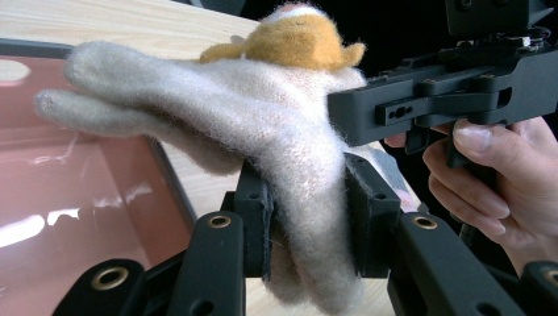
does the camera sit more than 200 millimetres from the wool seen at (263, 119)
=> No.
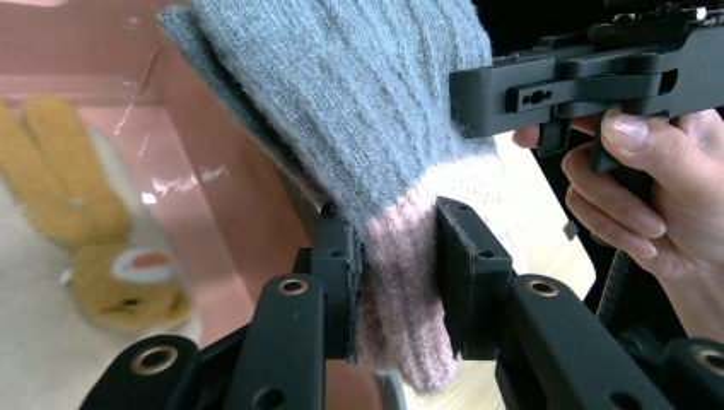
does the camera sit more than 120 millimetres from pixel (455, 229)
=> No.
